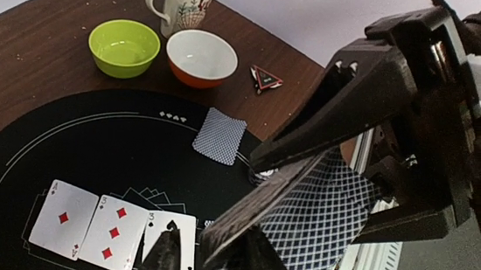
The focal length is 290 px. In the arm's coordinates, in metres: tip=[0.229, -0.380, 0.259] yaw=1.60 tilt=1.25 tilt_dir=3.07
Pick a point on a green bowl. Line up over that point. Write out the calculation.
Green bowl: pixel (124, 47)
Where the gripper would land: (212, 242)
Gap right in the image ≈ -0.094 m
Gap up in the image ≈ 0.367 m
Image right, in the arm's axes = (cos(yaw), sin(yaw)) = (cos(1.60), sin(1.60)) = (-0.029, 1.000)
Image up, in the arm's axes = (-sin(yaw), cos(yaw)) = (-1.000, -0.029)
Move = gap right × image right + gap up × image up = -0.094 × (-0.029, 1.000) + 0.367 × (-1.000, -0.029) = (-0.364, -0.105) m
New position = tip + move = (0.229, -0.380) + (-0.364, -0.105) = (-0.135, -0.485) m
Length of the move = √((-0.364)² + (-0.105)²) = 0.379 m
Lined up already (within 0.02 m)? 0.379 ≥ 0.02, so no
